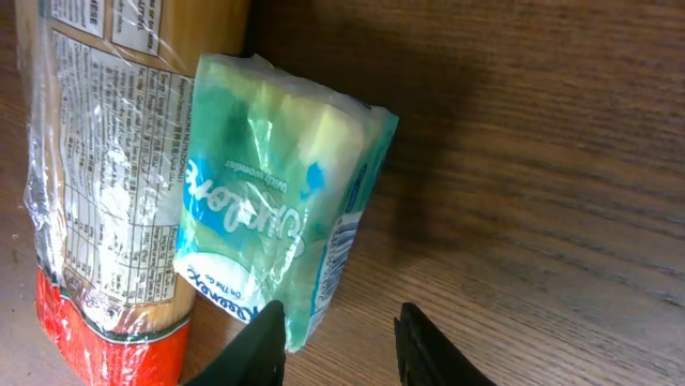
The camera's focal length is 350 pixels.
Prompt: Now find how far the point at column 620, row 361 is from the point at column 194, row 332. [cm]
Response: 16.2

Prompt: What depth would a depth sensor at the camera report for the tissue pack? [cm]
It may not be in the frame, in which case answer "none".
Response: 9.2

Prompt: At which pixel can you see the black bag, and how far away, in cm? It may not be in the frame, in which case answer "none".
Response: none

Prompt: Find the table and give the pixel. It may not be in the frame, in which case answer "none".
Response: column 535, row 216

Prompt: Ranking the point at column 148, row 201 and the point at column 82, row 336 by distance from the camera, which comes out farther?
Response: point at column 82, row 336

